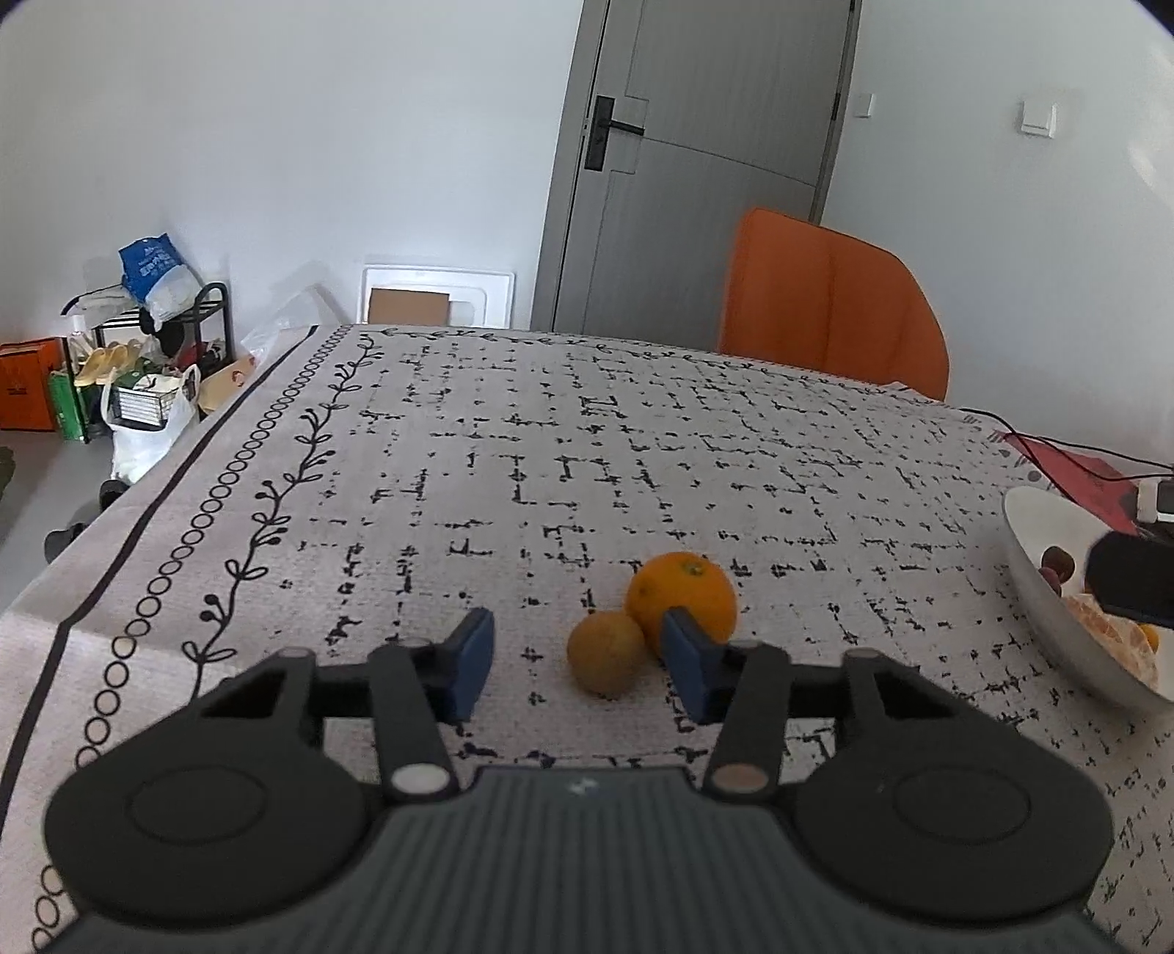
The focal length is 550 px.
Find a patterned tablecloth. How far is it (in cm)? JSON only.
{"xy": [514, 456], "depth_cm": 27.3}
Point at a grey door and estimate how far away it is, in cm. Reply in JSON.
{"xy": [698, 169], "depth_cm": 142.3}
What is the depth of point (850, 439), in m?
0.375
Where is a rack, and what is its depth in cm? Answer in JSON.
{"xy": [147, 353], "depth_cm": 126.1}
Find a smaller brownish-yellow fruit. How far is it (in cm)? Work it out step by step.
Location: (606, 654)
Edge pixels: (587, 616), (626, 693)
Apparent size = sqrt((626 - 587)^2 + (693 - 616)^2) = 86 px
Physical size ≈ 2.7 cm
Depth = focal length * physical size / apparent size = 550 * 2.7 / 86 = 17.3 cm
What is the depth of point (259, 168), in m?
1.215
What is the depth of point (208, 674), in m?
0.135
